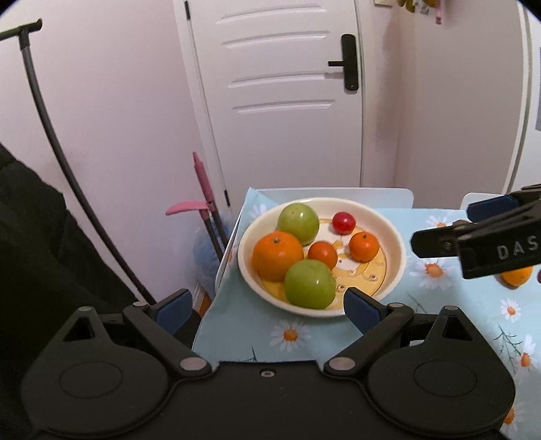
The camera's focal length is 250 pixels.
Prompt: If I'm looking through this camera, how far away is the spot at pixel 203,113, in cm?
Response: 113.5 centimetres

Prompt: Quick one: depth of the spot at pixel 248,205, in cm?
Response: 35.7 centimetres

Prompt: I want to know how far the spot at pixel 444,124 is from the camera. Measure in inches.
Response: 24.0 inches

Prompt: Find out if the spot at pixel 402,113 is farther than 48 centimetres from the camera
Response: Yes

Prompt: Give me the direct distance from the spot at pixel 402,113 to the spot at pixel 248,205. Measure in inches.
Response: 41.2 inches

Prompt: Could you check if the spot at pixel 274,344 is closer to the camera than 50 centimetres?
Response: Yes

